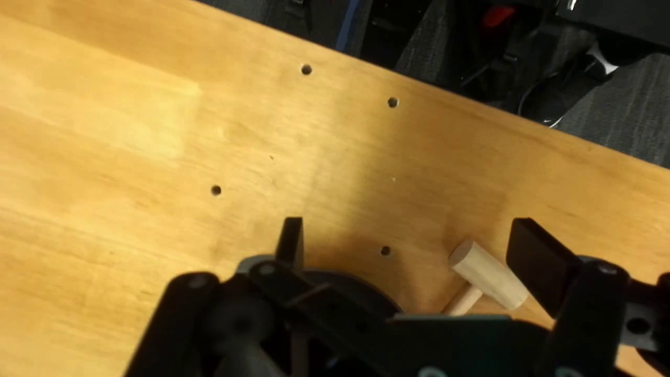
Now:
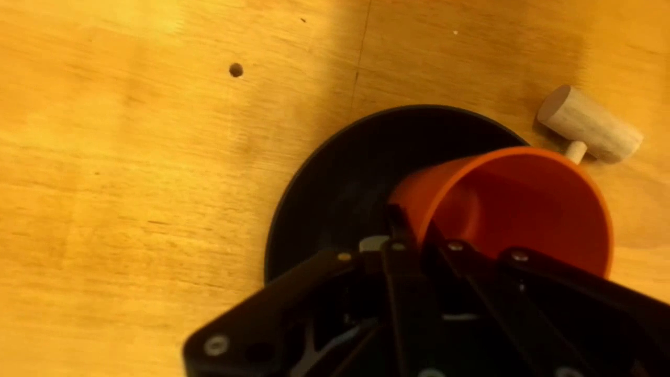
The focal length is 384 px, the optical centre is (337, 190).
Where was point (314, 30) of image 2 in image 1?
[279, 166]
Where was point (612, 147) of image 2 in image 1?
[500, 300]
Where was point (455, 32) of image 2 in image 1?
[394, 179]
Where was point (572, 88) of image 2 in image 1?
[474, 247]
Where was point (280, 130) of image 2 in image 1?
[241, 239]
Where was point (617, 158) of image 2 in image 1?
[505, 307]
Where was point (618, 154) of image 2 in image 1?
[505, 305]
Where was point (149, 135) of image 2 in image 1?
[148, 231]
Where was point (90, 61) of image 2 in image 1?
[115, 173]
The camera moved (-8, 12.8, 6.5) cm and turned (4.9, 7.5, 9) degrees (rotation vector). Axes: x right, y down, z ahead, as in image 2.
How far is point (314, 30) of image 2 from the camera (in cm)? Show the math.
Same point in image 1: (279, 166)
Lens distortion: small
With the camera's turn undone = (279, 166) rotated by (-4.9, -7.5, -9) degrees = (226, 212)
Parallax in y = 212 - 30 = 182 px
Pixels from centre = 212 - 190 = 22 px
Depth = (focal length * move down - pixels from centre * move ahead) / parallax = (384 * 12.8 - 22 * 6.5) / 182 = (4915.2 - 143) / 182 = 4772.2 / 182 = 26.2 cm
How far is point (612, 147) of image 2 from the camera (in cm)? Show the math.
Same point in image 1: (500, 300)
Lens distortion: small
With the camera's turn undone = (500, 300) rotated by (-4.9, -7.5, -9) degrees = (464, 307)
Parallax in y = 307 - 147 = 160 px
Pixels from centre = 307 - 190 = 117 px
Depth = (focal length * move down - pixels from centre * move ahead) / parallax = (384 * 12.8 - 117 * 6.5) / 160 = (4915.2 - 760.5) / 160 = 4154.7 / 160 = 26.0 cm
